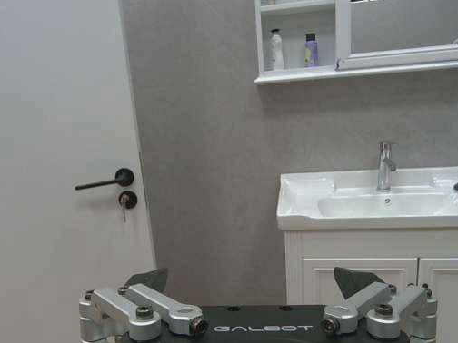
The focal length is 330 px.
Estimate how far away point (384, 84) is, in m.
1.209
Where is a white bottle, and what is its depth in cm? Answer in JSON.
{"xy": [277, 40], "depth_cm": 117.3}
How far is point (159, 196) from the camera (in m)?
1.465
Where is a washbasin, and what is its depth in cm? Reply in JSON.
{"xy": [342, 199], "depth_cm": 123.5}
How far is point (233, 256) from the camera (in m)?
1.488
